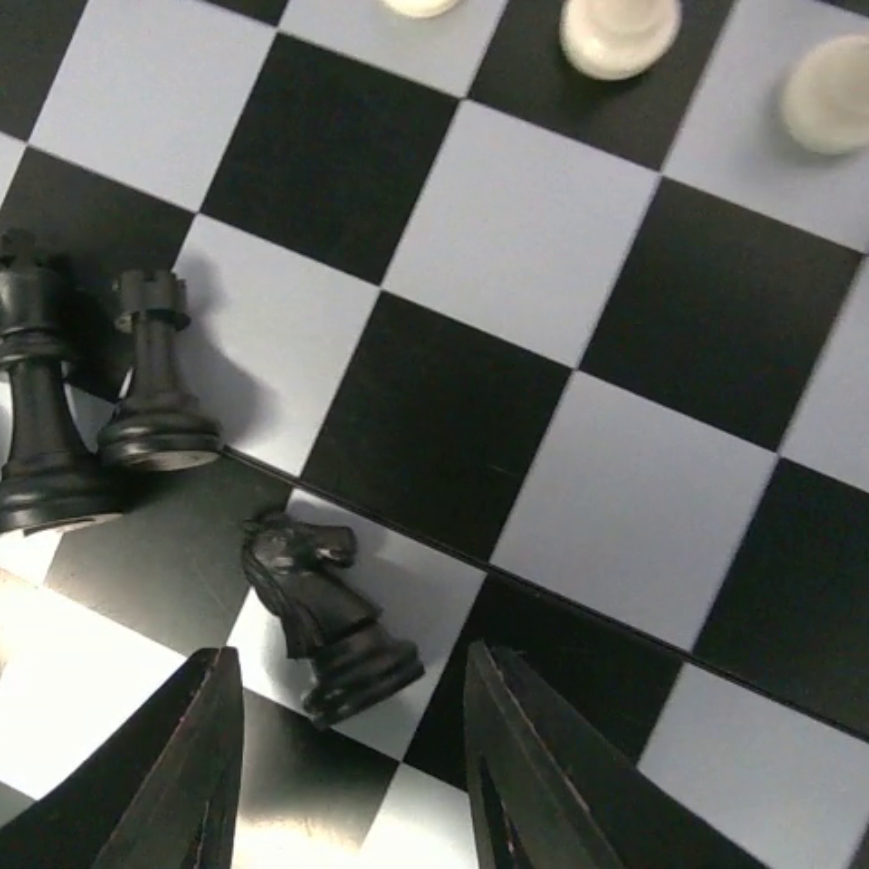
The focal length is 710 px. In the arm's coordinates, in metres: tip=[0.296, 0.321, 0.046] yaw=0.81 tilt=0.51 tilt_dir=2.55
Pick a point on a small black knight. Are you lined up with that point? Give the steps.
Small black knight: pixel (317, 616)
Spot straight below the gripper: (352, 689)
Gap right in the image ≈ -0.005 m
Gap up in the image ≈ 0.009 m
Image right, in the arm's axes = (cos(yaw), sin(yaw)) = (cos(0.81), sin(0.81)) = (0.689, 0.724)
Image up, in the arm's axes = (-sin(yaw), cos(yaw)) = (-0.724, 0.689)
Move = gap right × image right + gap up × image up = -0.005 × (0.689, 0.724) + 0.009 × (-0.724, 0.689) = (-0.010, 0.003) m
Goal = tip + move = (0.296, 0.321) + (-0.010, 0.003) = (0.286, 0.324) m
Length of the move = √((-0.010)² + 0.003²) = 0.010 m
Lined up (within 0.02 m)? 0.010 < 0.02, so yes
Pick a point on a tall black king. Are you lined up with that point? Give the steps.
Tall black king: pixel (37, 426)
Spot straight below the gripper: (352, 689)
Gap right in the image ≈ -0.045 m
Gap up in the image ≈ 0.036 m
Image right, in the arm's axes = (cos(yaw), sin(yaw)) = (cos(0.81), sin(0.81)) = (0.689, 0.724)
Image up, in the arm's axes = (-sin(yaw), cos(yaw)) = (-0.724, 0.689)
Move = gap right × image right + gap up × image up = -0.045 × (0.689, 0.724) + 0.036 × (-0.724, 0.689) = (-0.057, -0.008) m
Goal = tip + move = (0.296, 0.321) + (-0.057, -0.008) = (0.239, 0.313) m
Length of the move = √((-0.057)² + (-0.008)²) = 0.058 m
Lined up (within 0.02 m)? 0.058 ≥ 0.02, so no
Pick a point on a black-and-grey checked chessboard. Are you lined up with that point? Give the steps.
Black-and-grey checked chessboard: pixel (435, 236)
Spot straight below the gripper: (352, 689)
Gap right in the image ≈ 0.011 m
Gap up in the image ≈ 0.065 m
Image right, in the arm's axes = (cos(yaw), sin(yaw)) = (cos(0.81), sin(0.81)) = (0.689, 0.724)
Image up, in the arm's axes = (-sin(yaw), cos(yaw)) = (-0.724, 0.689)
Move = gap right × image right + gap up × image up = 0.011 × (0.689, 0.724) + 0.065 × (-0.724, 0.689) = (-0.039, 0.053) m
Goal = tip + move = (0.296, 0.321) + (-0.039, 0.053) = (0.257, 0.374) m
Length of the move = √((-0.039)² + 0.053²) = 0.066 m
Lined up (within 0.02 m)? 0.066 ≥ 0.02, so no
